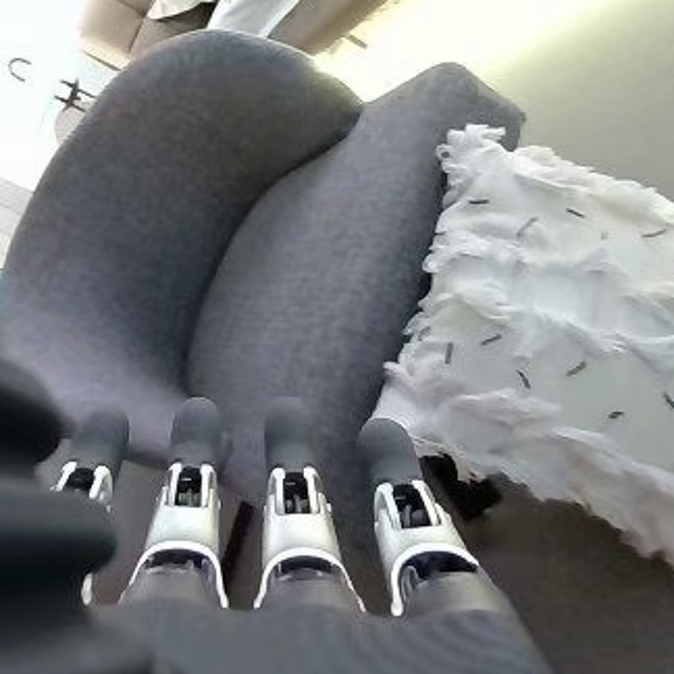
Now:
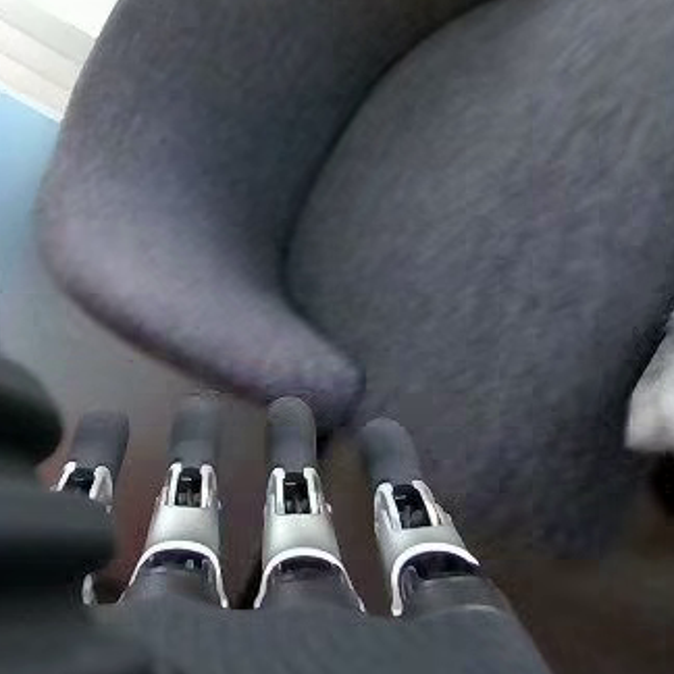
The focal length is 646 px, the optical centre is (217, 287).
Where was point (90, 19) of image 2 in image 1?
[22, 176]
